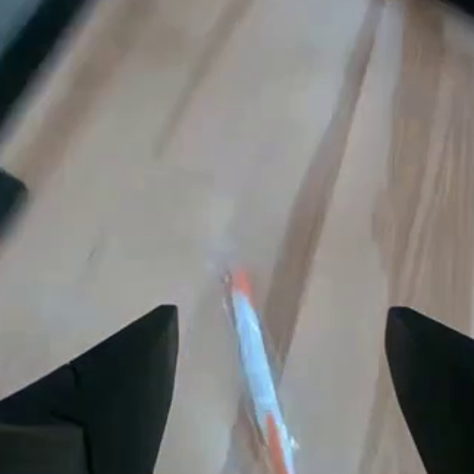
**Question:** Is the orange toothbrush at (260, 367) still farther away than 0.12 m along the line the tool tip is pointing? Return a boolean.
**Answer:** false

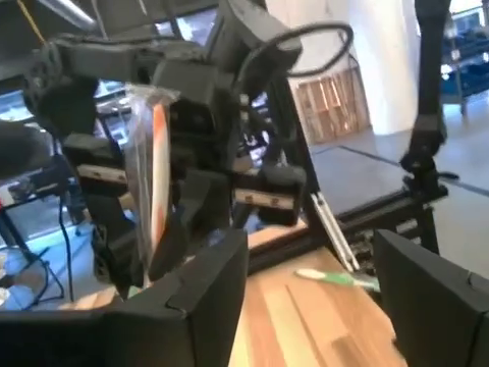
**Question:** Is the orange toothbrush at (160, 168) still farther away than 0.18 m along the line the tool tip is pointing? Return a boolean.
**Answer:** false

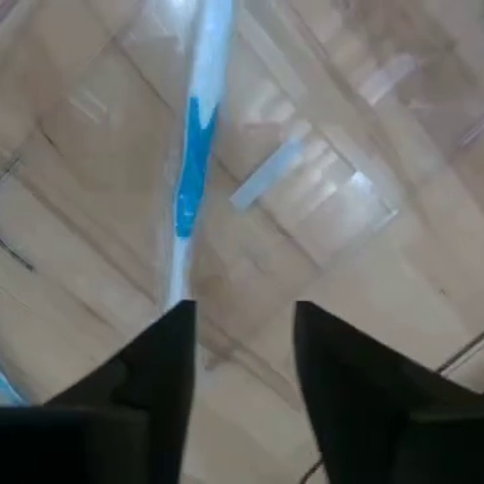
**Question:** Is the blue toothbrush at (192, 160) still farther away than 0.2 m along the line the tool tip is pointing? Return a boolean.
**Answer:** false

